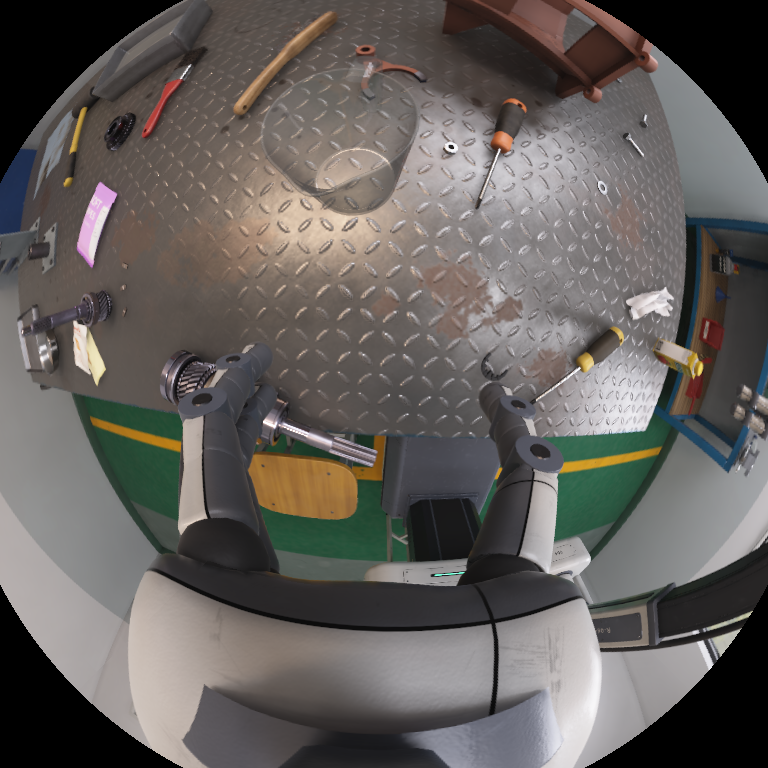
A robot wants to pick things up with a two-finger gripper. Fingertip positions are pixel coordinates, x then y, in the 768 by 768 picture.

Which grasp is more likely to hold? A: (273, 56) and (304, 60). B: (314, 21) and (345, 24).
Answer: A

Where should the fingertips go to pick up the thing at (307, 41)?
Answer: [[273, 57], [304, 59]]

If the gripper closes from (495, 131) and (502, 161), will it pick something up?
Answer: No

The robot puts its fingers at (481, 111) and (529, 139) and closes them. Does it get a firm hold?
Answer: Yes

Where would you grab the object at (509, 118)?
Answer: [[484, 136], [514, 150]]

